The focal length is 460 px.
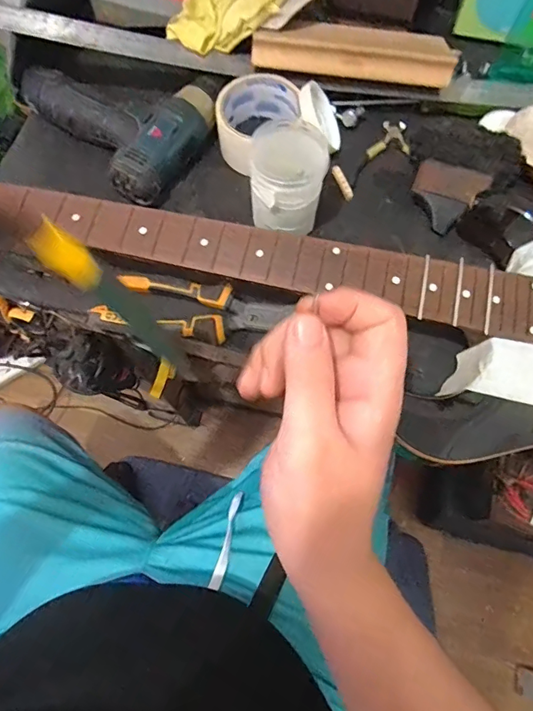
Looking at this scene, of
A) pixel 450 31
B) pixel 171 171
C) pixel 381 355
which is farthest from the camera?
pixel 450 31

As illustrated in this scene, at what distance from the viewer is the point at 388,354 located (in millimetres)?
228

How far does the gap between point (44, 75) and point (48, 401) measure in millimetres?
881

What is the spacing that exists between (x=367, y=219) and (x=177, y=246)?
20.4cm

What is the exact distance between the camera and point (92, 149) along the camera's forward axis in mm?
484

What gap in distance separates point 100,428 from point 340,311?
105.7 cm

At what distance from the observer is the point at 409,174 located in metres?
0.486

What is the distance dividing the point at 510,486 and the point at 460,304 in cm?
64.9

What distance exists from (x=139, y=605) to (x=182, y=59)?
0.571 m

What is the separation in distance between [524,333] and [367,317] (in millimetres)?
199

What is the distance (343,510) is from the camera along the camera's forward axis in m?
0.218

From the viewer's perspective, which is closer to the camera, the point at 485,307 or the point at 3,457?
the point at 485,307

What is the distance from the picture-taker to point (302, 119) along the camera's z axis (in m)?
0.466

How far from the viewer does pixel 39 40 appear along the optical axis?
1.512ft

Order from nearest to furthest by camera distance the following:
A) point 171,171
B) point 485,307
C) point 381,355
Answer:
point 381,355
point 485,307
point 171,171

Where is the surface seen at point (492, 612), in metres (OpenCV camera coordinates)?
(0.494, 0.561, 1.009)

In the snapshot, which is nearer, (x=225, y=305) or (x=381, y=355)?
(x=381, y=355)

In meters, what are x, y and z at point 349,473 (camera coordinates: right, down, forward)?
(0.039, 0.056, 0.218)

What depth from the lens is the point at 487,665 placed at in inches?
38.86

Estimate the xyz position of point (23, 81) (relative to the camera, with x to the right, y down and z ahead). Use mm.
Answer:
(-253, -285, 481)

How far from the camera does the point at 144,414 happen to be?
115.7 cm

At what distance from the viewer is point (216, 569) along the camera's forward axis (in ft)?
1.641

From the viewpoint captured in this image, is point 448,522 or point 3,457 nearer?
point 3,457
